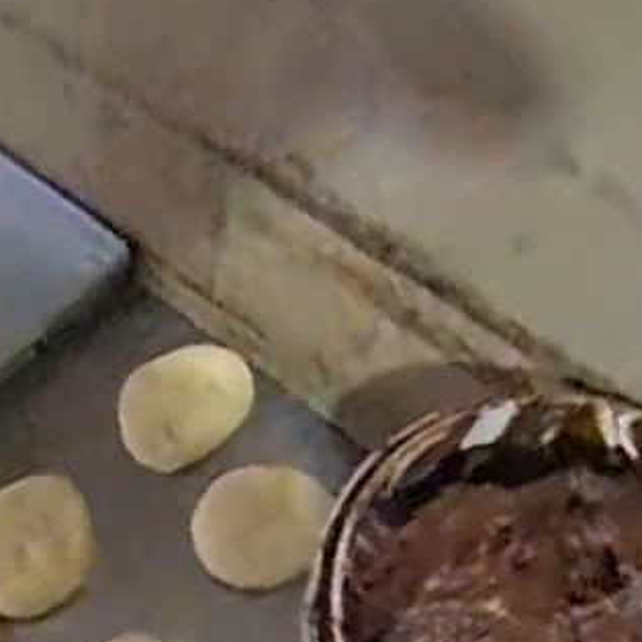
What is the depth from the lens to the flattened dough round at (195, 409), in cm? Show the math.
Edge pixels: (117, 405), (254, 405)
True size across the line of sight ≈ 7.9 cm
Size in pixels = 254 − 117 = 137 px
Focal length ≈ 1300 px
Depth = focal length × true size ÷ size in pixels = 1300 × 7.9 ÷ 137 = 75.0 cm
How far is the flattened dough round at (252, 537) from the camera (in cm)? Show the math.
Edge pixels: (190, 520), (328, 520)
True size across the line of sight ≈ 7.5 cm
Size in pixels = 328 − 190 = 138 px
Depth = focal length × true size ÷ size in pixels = 1300 × 7.5 ÷ 138 = 70.7 cm
